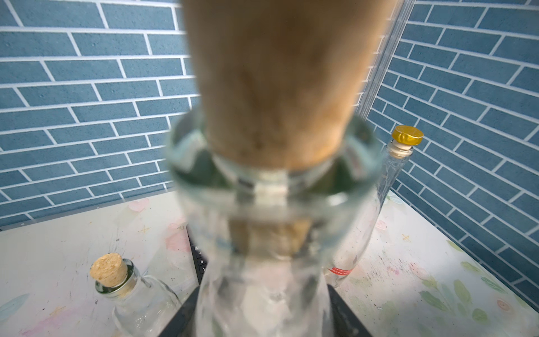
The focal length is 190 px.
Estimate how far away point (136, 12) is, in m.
0.355
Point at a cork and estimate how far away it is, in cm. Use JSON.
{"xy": [109, 268], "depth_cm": 16.2}
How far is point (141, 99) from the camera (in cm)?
43.9
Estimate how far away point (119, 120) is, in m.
0.448
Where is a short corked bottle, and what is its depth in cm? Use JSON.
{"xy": [146, 303], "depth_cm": 19.8}
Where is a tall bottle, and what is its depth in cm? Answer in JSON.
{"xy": [407, 136], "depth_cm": 20.4}
